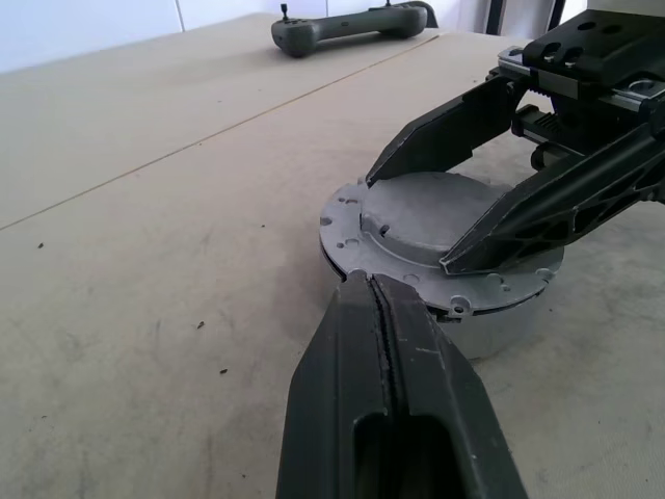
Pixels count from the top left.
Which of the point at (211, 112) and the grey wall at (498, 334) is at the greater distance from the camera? the point at (211, 112)
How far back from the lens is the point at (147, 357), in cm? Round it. 16 cm
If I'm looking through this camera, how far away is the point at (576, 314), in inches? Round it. 7 in
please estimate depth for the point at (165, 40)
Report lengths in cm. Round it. 60 cm
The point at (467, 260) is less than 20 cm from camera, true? yes
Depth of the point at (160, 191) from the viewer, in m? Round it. 0.26 m
